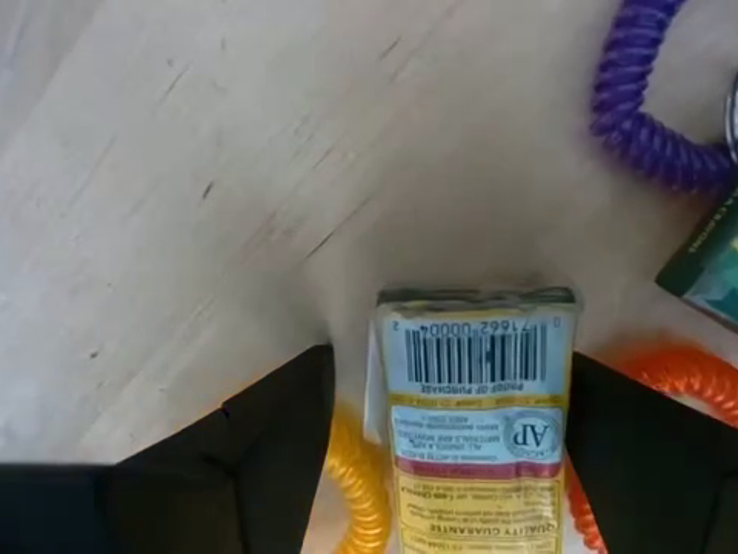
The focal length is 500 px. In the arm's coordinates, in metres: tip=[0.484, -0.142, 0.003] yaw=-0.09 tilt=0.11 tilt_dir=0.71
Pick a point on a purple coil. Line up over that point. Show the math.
Purple coil: at (697, 93)
Going straight down, the gripper lands at: (439, 368)
Gap right in the picture ≈ 0.038 m
Gap up in the picture ≈ 0.056 m
Picture right, in the arm's axes = (cos(yaw), sin(yaw)) = (cos(-0.09), sin(-0.09)) = (0.996, -0.090)
Picture up, in the arm's axes = (-sin(yaw), cos(yaw)) = (0.090, 0.996)
Move = gap right × picture right + gap up × picture up = 0.038 × (0.996, -0.090) + 0.056 × (0.090, 0.996) = (0.043, 0.052) m
Target = tip + move = (0.484, -0.142) + (0.043, 0.052) = (0.527, -0.090) m
Length of the move = √(0.043² + 0.052²) = 0.067 m
Already lined up (within 0.02 m)? 0.067 ≥ 0.02, so no
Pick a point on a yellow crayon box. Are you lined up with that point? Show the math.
Yellow crayon box: at (474, 416)
Going straight down, the gripper lands at: (439, 368)
Gap right in the picture ≈ 0.003 m
Gap up in the picture ≈ 0.002 m
Picture right, in the arm's axes = (cos(yaw), sin(yaw)) = (cos(-0.09), sin(-0.09)) = (0.996, -0.090)
Picture up, in the arm's axes = (-sin(yaw), cos(yaw)) = (0.090, 0.996)
Move = gap right × picture right + gap up × picture up = 0.003 × (0.996, -0.090) + 0.002 × (0.090, 0.996) = (0.003, 0.002) m
Target = tip + move = (0.484, -0.142) + (0.003, 0.002) = (0.487, -0.140) m
Length of the move = √(0.003² + 0.002²) = 0.004 m
Lined up (within 0.02 m)? 0.004 < 0.02, so yes
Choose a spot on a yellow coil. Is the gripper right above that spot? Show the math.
Yellow coil: at (351, 493)
Going straight down, the gripper lands at: (439, 368)
Gap right in the picture ≈ -0.020 m
Gap up in the picture ≈ -0.023 m
Picture right, in the arm's axes = (cos(yaw), sin(yaw)) = (cos(-0.09), sin(-0.09)) = (0.996, -0.090)
Picture up, in the arm's axes = (-sin(yaw), cos(yaw)) = (0.090, 0.996)
Move = gap right × picture right + gap up × picture up = -0.020 × (0.996, -0.090) + (-0.023) × (0.090, 0.996) = (-0.022, -0.021) m
Target = tip + move = (0.484, -0.142) + (-0.022, -0.021) = (0.462, -0.163) m
Length of the move = √((-0.022)² + (-0.021)²) = 0.030 m
Lined up (within 0.02 m)? 0.030 ≥ 0.02, so no
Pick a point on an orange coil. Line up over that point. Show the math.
Orange coil: at (712, 387)
Going straight down, the gripper lands at: (439, 368)
Gap right in the picture ≈ 0.049 m
Gap up in the picture ≈ 0.002 m
Picture right, in the arm's axes = (cos(yaw), sin(yaw)) = (cos(-0.09), sin(-0.09)) = (0.996, -0.090)
Picture up, in the arm's axes = (-sin(yaw), cos(yaw)) = (0.090, 0.996)
Move = gap right × picture right + gap up × picture up = 0.049 × (0.996, -0.090) + 0.002 × (0.090, 0.996) = (0.049, -0.002) m
Target = tip + move = (0.484, -0.142) + (0.049, -0.002) = (0.533, -0.144) m
Length of the move = √(0.049² + (-0.002)²) = 0.049 m
Already lined up (within 0.02 m)? 0.049 ≥ 0.02, so no
